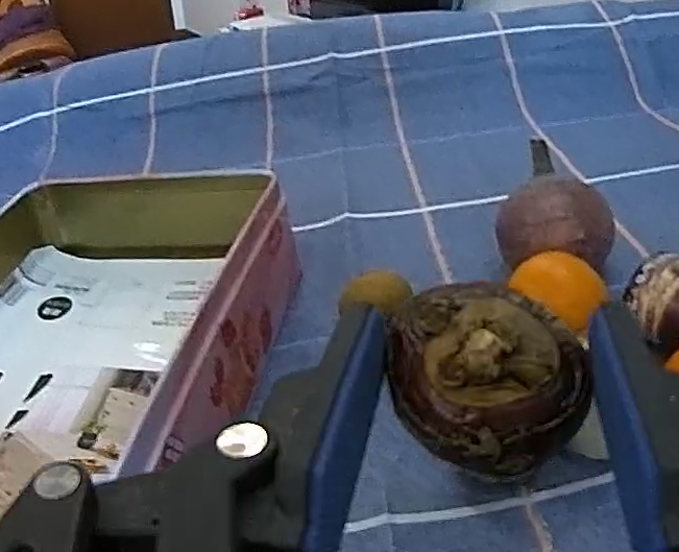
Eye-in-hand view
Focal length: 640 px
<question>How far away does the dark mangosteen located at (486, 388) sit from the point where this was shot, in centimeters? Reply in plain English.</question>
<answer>Roughly 11.0 cm.</answer>
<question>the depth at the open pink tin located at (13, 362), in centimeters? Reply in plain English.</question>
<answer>It's about 26.2 cm away.</answer>
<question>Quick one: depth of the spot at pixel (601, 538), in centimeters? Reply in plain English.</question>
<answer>Somewhere near 15.9 cm.</answer>
